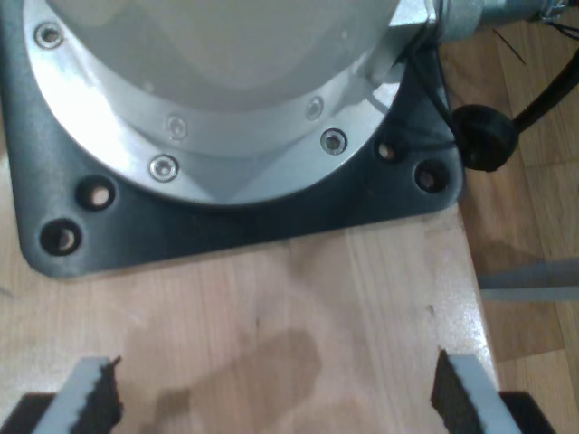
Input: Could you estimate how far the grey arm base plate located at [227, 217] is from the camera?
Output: 7 in, roughly.
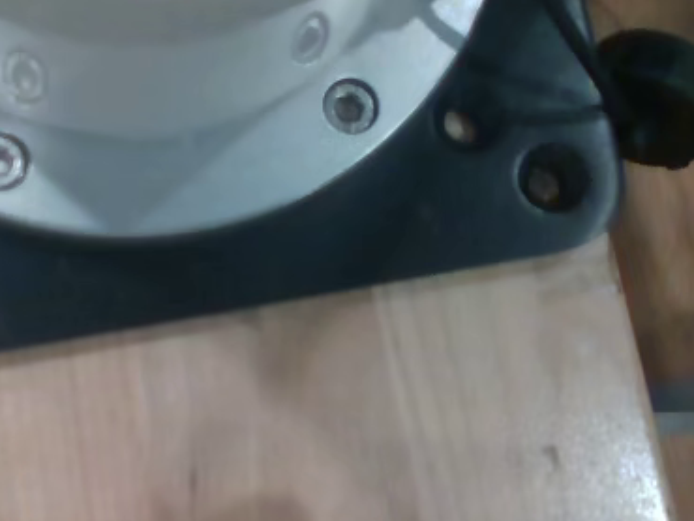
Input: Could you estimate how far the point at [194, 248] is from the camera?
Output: 7 in, roughly.
